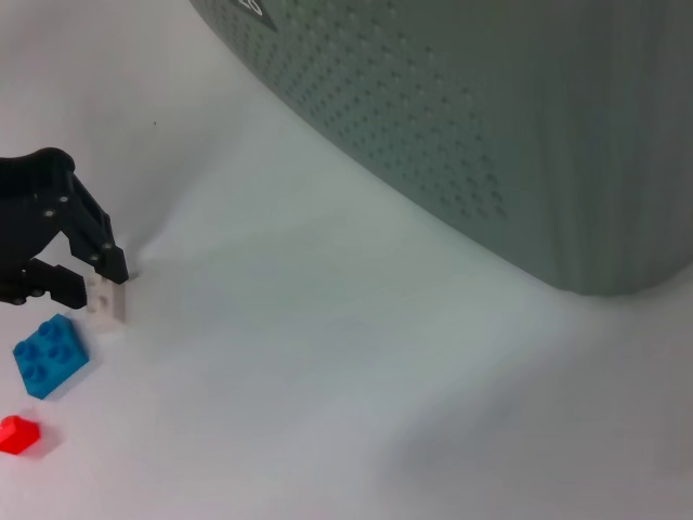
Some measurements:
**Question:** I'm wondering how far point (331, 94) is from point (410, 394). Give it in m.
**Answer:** ~0.123 meters.

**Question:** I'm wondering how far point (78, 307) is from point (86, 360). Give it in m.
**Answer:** ~0.028 meters.

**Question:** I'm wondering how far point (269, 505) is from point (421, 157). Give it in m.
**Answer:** ~0.153 meters.

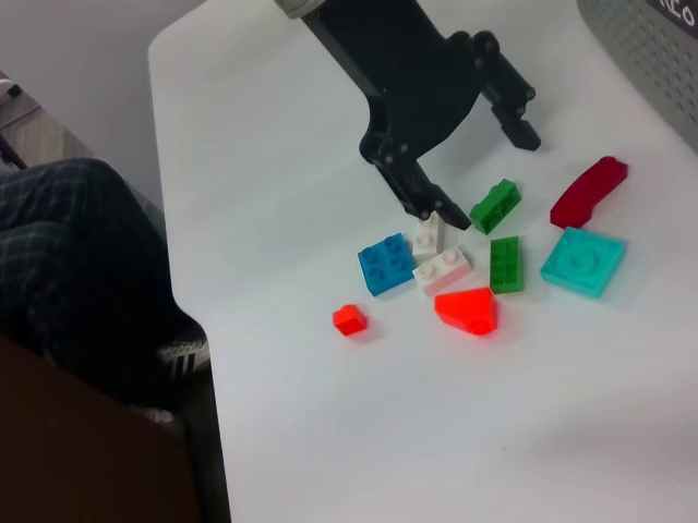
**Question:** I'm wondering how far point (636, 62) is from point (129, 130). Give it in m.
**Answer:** ~0.671 meters.

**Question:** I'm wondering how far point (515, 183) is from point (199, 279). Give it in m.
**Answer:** ~0.240 meters.

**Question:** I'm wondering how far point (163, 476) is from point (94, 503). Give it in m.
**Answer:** ~0.200 meters.

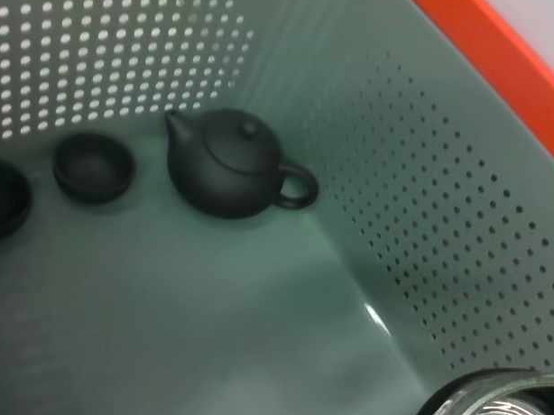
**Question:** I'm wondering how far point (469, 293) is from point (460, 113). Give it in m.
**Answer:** ~0.103 meters.

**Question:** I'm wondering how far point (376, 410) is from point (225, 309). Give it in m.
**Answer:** ~0.109 meters.

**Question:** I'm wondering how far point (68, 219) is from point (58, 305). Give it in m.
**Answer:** ~0.054 meters.

